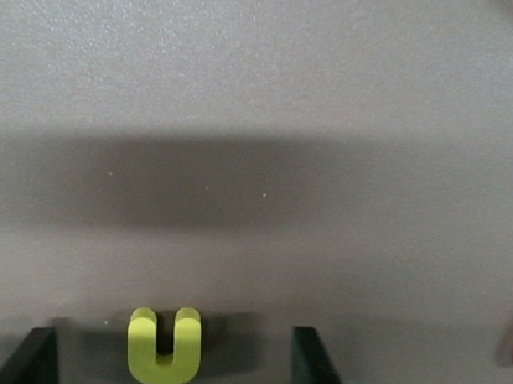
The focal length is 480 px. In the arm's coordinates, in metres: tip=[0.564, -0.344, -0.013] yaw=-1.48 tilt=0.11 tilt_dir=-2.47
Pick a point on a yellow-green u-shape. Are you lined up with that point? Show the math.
Yellow-green u-shape: at (157, 370)
Going straight down, the gripper lands at: (174, 344)
Offset right in the picture: about -0.005 m
Offset up in the picture: about -0.002 m
Picture right, in the arm's axes = (cos(yaw), sin(yaw)) = (cos(-1.48), sin(-1.48)) = (0.091, -0.996)
Picture up, in the arm's axes = (-sin(yaw), cos(yaw)) = (0.996, 0.091)
Move = offset right * picture right + offset up * picture up = -0.005 * (0.091, -0.996) + (-0.002) * (0.996, 0.091) = (-0.002, 0.005) m
Goal = tip + move = (0.564, -0.344) + (-0.002, 0.005) = (0.562, -0.339) m
Length of the move = sqrt((-0.002)^2 + 0.005^2) = 0.005 m
Lined up (within 0.02 m)? 0.005 < 0.02, so yes
